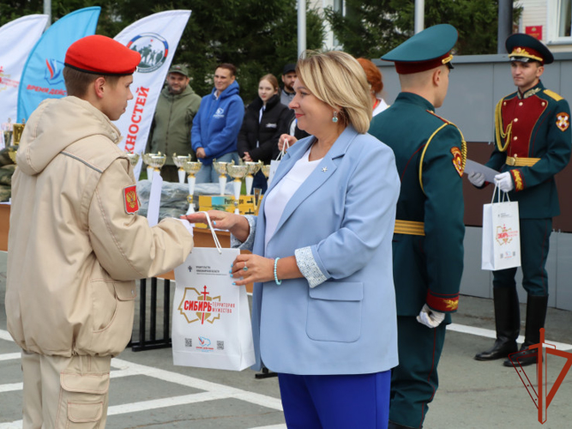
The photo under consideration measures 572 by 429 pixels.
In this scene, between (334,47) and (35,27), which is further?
(334,47)

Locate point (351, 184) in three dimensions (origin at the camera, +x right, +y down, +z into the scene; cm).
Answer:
(21, -10, 286)

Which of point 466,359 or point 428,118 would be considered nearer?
point 428,118

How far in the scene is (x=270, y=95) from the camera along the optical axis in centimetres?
974

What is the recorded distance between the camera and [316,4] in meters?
27.8

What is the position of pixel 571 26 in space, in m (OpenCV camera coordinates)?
(7.89, -5.20, 24.65)

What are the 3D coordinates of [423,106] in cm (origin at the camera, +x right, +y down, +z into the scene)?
(60, -47, 389)

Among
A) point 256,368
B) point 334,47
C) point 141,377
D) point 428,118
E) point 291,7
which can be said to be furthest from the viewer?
point 334,47

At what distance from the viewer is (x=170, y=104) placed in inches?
419

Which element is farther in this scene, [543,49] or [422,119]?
[543,49]

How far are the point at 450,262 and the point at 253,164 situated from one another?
2885mm

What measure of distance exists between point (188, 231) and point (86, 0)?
21.9m

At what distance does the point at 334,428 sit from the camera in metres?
2.93

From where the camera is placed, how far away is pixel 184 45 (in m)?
22.5

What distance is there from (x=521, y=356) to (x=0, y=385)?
11.7 feet

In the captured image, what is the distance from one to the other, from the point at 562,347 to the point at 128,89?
4.75 metres

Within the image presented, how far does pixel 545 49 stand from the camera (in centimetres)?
632

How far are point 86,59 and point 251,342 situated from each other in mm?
1133

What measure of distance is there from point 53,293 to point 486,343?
4796 millimetres

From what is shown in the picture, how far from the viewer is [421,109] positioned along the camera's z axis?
387cm

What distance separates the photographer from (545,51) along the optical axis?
20.7 ft

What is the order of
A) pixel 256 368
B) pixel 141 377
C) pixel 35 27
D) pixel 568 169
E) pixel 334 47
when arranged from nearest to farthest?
1. pixel 256 368
2. pixel 141 377
3. pixel 568 169
4. pixel 35 27
5. pixel 334 47

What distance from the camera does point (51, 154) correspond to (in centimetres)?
286
